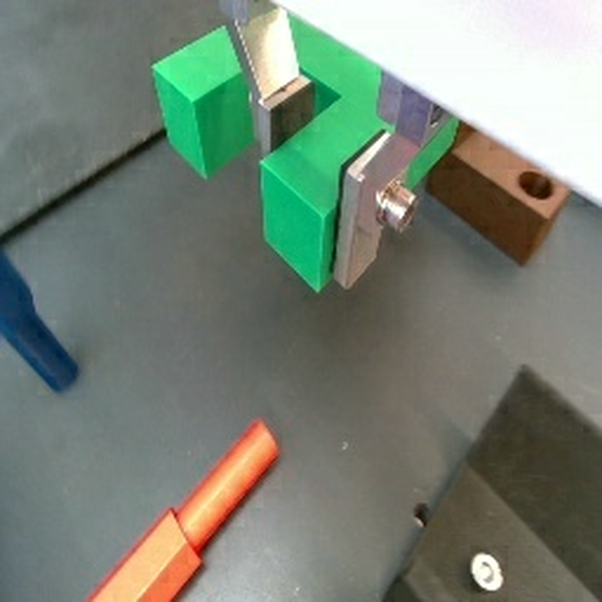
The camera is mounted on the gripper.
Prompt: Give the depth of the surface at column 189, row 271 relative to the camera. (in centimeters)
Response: Roughly 22.9 centimeters.

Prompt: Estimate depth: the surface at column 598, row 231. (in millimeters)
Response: Roughly 230 millimeters.

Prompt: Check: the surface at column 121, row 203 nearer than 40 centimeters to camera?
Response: Yes.

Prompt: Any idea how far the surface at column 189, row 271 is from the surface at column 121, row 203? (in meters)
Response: Roughly 0.077 meters.

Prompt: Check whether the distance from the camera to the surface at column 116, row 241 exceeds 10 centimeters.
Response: Yes.

